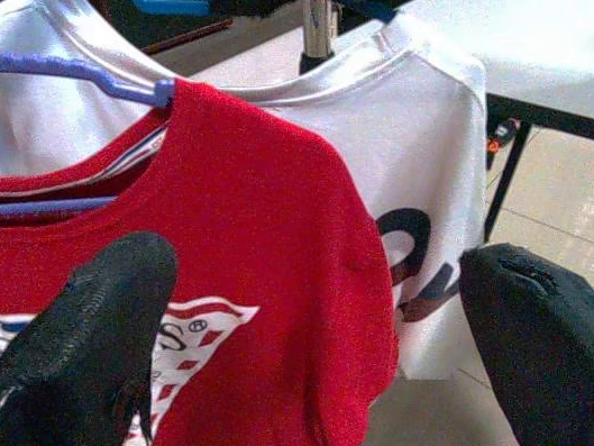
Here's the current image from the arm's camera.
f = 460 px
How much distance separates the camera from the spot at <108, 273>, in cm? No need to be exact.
8 cm, roughly.
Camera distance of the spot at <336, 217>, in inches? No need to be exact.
10 in from the camera.
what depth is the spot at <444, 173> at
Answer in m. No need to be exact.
Roughly 0.33 m from the viewpoint.
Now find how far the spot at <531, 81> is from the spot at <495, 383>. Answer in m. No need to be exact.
Somewhere around 0.40 m.
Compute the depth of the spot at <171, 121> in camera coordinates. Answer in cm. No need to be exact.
Approximately 21 cm.
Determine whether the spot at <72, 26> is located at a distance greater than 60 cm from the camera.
no
